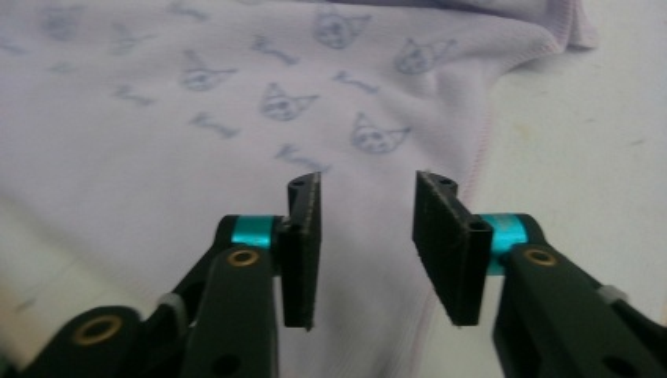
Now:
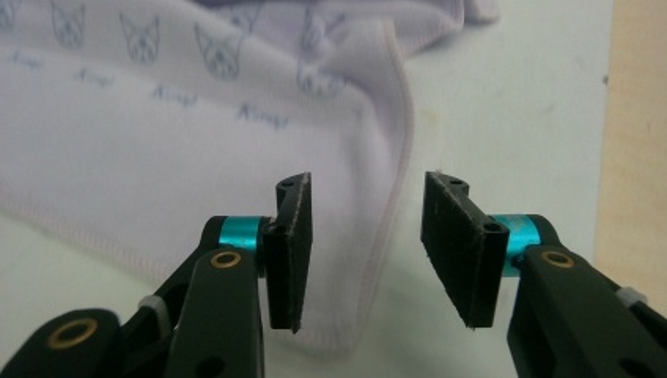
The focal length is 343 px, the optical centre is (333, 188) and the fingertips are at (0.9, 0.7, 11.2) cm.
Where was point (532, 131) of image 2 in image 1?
[620, 159]
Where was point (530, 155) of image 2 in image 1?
[616, 181]
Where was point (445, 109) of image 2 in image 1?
[537, 126]
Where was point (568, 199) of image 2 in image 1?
[650, 227]
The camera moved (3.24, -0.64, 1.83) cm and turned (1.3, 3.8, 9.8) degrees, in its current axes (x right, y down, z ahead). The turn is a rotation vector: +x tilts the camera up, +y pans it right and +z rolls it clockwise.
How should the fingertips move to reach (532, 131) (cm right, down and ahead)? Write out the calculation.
Match in image 1: (620, 159)
Lens distortion: small
Corrected for the turn = (620, 159) rotated by (-1.3, -3.8, -9.8) degrees = (575, 124)
Shift in x = 575 − 532 = 43 px
Pixels from centre = 575 − 333 = 242 px
Depth = (focal length × move right − pixels from centre × move ahead) ÷ shift = (343 × 3.24 − 242 × 1.83) ÷ 43 = (1111.32 − 442.86) ÷ 43 = 668.46 ÷ 43 = 15.5 cm
Right of the camera = (x − centre x) × depth ÷ focal length = (532 − 333) × 15.5 ÷ 343 = 9.0 cm
Down from the camera = (y − centre y) × depth ÷ focal length = (131 − 188) × 15.5 ÷ 343 = -2.6 cm
From the fingertips = (right, down, depth) − fingertips = (9.0, -2.6, 15.5) − (0.9, 0.7, 11.2) = (8.1, -3.3, 4.3) cm
Would closing now pinch that exact spot? no
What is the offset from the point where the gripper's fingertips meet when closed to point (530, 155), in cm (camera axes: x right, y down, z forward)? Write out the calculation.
Match in image 1: (616, 181)
Lens distortion: small
Corrected for the turn = (616, 181) rotated by (-1.3, -3.8, -9.8) degrees = (575, 145)
Shift in x = 575 − 530 = 45 px
Pixels from centre = 575 − 333 = 242 px
Depth = (focal length × move right − pixels from centre × move ahead) ÷ shift = (343 × 3.24 − 242 × 1.83) ÷ 45 = (1111.32 − 442.86) ÷ 45 = 668.46 ÷ 45 = 14.9 cm
Right of the camera = (x − centre x) × depth ÷ focal length = (530 − 333) × 14.9 ÷ 343 = 8.6 cm
Down from the camera = (y − centre y) × depth ÷ focal length = (155 − 188) × 14.9 ÷ 343 = -1.4 cm
From the fingertips = (right, down, depth) − fingertips = (8.6, -1.4, 14.9) − (0.9, 0.7, 11.2) = (7.7, -2.1, 3.7) cm
Would closing now pinch that exact spot? no
